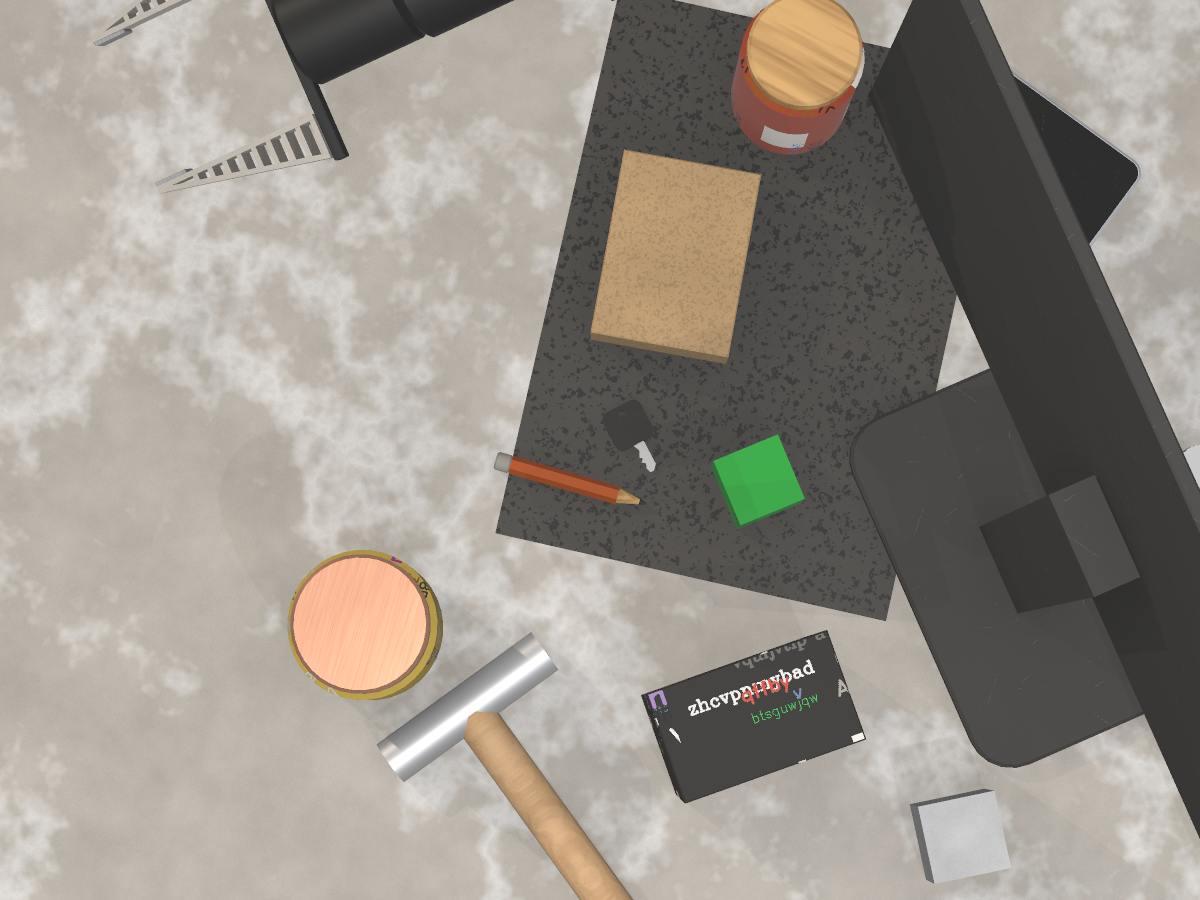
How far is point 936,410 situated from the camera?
1.79 meters

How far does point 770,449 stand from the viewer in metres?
1.76

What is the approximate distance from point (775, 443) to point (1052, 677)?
0.21 meters

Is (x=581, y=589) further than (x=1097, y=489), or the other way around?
(x=581, y=589)

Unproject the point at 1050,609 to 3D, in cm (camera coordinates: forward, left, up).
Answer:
(177.9, -26.2, -9.3)

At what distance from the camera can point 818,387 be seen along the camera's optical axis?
1799mm

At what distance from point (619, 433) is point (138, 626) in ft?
0.99

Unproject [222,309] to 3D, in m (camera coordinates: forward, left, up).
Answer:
(1.802, 0.222, 0.083)

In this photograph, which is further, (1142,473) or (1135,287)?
(1135,287)

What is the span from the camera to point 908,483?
70.27 inches

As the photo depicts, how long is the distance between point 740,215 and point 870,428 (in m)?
0.15

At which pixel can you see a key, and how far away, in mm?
(630, 430), 1794 mm

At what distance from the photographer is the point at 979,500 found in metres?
1.78

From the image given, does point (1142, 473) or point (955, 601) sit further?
point (955, 601)

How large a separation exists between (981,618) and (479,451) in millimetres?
308

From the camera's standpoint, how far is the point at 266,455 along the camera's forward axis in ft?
5.89

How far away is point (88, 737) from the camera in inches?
70.11

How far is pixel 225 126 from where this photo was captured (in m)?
1.81
